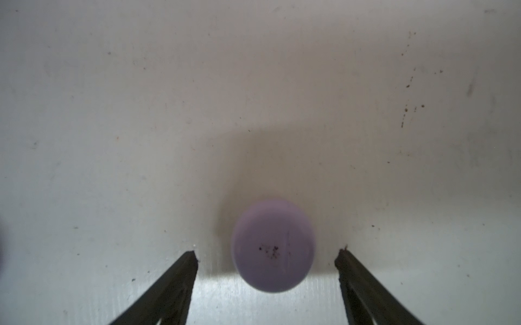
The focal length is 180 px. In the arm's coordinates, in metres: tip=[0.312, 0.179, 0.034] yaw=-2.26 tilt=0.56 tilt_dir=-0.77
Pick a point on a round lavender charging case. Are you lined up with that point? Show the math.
Round lavender charging case: pixel (272, 237)
Where the gripper would land: (264, 256)
Error right in the image ≈ 0.004 m
Error up in the image ≈ 0.009 m
Image right, in the arm's axes = (cos(yaw), sin(yaw)) = (cos(-2.26), sin(-2.26)) = (-0.636, -0.772)
Image up, in the arm's axes = (-sin(yaw), cos(yaw)) = (0.772, -0.636)
Move = error right × image right + error up × image up = 0.004 × (-0.636, -0.772) + 0.009 × (0.772, -0.636) = (0.004, -0.009) m
Goal = tip + move = (0.312, 0.179) + (0.004, -0.009) = (0.316, 0.170) m
Distance to move = √(0.004² + (-0.009)²) = 0.010 m
Lined up (within 0.02 m)? 0.010 < 0.02, so yes
